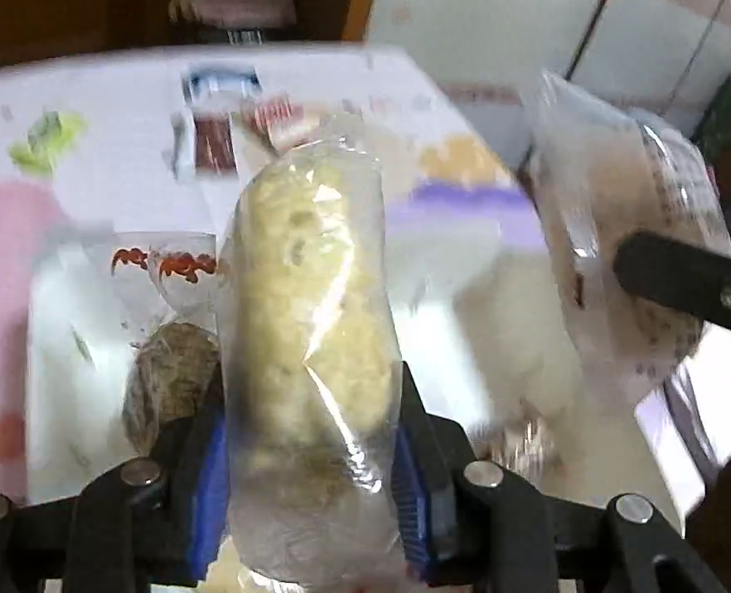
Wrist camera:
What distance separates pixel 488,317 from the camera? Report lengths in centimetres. It's about 37.6 cm away.
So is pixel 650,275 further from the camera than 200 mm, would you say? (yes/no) no
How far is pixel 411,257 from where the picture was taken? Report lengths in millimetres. Estimated at 336 mm.
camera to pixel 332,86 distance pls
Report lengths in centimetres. Its depth is about 55.0 cm.
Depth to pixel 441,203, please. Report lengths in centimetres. Estimated at 46.8 cm.
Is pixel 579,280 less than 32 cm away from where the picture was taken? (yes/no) yes
